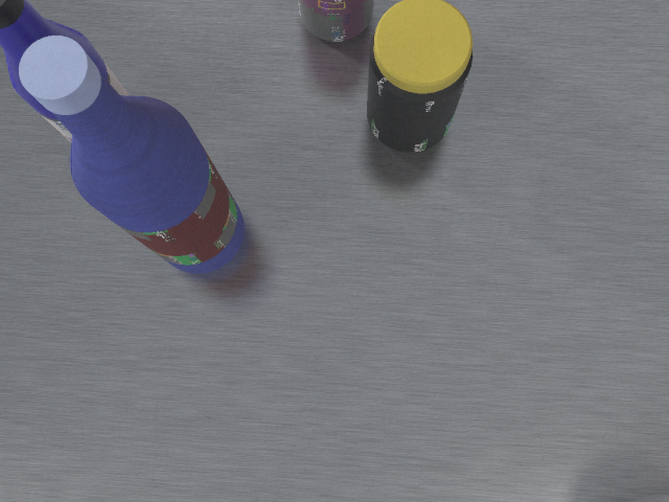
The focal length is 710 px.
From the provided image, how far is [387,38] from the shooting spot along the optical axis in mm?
491

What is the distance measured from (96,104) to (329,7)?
298 mm

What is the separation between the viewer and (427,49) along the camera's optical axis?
48.8cm

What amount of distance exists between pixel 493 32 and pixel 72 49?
1.396 ft

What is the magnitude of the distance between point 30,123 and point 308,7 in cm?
26.4

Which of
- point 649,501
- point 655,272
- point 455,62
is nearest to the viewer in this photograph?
point 455,62

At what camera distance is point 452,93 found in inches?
19.89

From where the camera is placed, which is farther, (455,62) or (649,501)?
(649,501)

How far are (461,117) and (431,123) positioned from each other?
80 millimetres

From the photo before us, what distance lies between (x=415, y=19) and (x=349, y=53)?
0.478ft

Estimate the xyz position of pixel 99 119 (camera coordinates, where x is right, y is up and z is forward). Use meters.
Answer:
(-0.111, 0.062, 0.337)

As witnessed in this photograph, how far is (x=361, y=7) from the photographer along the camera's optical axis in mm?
589

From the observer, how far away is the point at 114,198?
0.398 metres

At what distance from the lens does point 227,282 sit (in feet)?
1.944

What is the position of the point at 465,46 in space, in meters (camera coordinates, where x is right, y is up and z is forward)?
(0.090, 0.140, 0.488)

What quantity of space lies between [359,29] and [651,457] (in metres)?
0.426

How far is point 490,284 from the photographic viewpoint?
1.924 feet

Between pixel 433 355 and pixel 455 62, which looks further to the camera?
pixel 433 355

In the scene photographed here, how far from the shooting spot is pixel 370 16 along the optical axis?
0.623 meters

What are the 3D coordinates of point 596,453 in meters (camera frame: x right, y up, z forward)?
(0.205, -0.158, 0.557)

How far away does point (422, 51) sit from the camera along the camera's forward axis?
0.488 m

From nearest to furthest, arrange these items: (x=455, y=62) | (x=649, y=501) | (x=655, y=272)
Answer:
(x=455, y=62), (x=649, y=501), (x=655, y=272)

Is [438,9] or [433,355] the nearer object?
[438,9]
